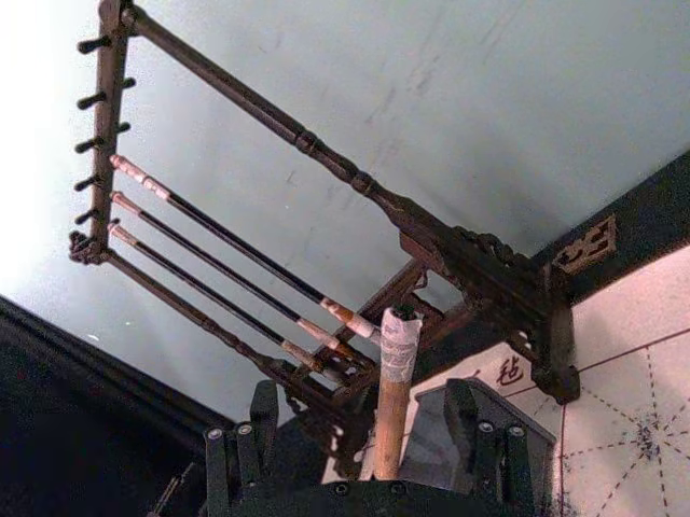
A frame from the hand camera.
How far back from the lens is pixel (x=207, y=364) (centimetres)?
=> 81.3
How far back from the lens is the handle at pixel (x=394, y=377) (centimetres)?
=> 16.9
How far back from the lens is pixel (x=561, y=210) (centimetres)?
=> 33.8
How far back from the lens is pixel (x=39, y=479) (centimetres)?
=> 83.2
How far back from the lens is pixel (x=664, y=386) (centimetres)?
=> 18.9
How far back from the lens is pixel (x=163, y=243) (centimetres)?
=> 57.7
